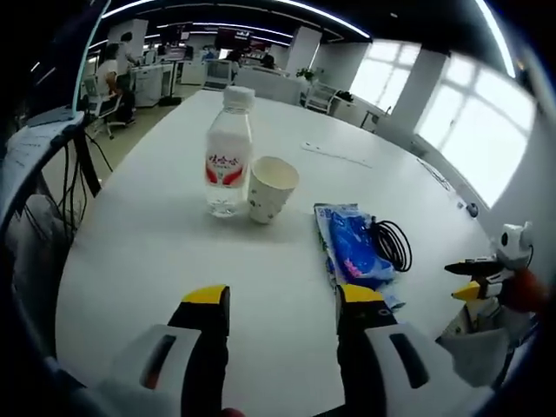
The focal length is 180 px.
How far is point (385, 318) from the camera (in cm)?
5.3
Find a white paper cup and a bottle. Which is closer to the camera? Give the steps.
White paper cup: at (274, 178), depth ≈ 26.0 cm
Bottle: at (228, 136), depth ≈ 17.5 cm
Compare the depths: 17.5 < 26.0
Closer to the camera: bottle
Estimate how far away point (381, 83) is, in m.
2.710
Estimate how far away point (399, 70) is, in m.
2.212
